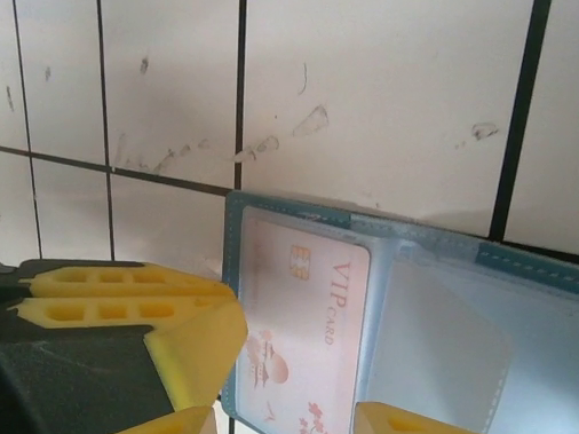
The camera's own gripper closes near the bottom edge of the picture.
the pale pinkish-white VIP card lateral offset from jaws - right: 0.9 centimetres
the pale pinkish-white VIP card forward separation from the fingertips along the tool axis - 7.5 centimetres
